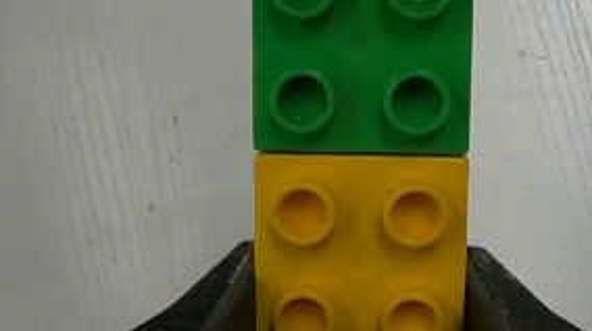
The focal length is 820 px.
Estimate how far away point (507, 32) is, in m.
0.32
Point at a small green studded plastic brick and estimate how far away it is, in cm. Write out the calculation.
Location: (363, 13)
Edge pixels: (256, 42), (470, 44)
Apparent size = √((470 - 256)² + (44 - 42)²) = 214 px
Actual size ≈ 3.1 cm
Distance from the camera = focal length × actual size / apparent size = 820 × 3.1 / 214 = 11.9 cm
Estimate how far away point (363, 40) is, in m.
0.12
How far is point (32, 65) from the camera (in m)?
0.34
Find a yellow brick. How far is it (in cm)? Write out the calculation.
Location: (359, 234)
Edge pixels: (257, 255), (465, 260)
Apparent size = √((465 - 257)² + (260 - 255)²) = 208 px
Actual size ≈ 3.1 cm
Distance from the camera = focal length × actual size / apparent size = 820 × 3.1 / 208 = 12.2 cm
